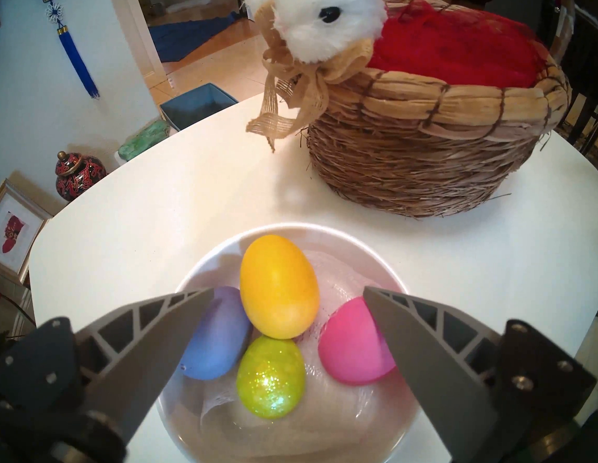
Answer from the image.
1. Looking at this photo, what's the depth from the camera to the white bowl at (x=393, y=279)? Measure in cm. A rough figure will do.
14
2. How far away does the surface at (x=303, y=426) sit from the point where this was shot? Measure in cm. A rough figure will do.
12
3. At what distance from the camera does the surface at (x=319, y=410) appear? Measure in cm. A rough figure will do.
13
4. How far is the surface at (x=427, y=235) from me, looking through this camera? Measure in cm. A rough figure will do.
21
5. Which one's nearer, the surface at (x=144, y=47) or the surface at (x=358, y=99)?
surface at (x=358, y=99)
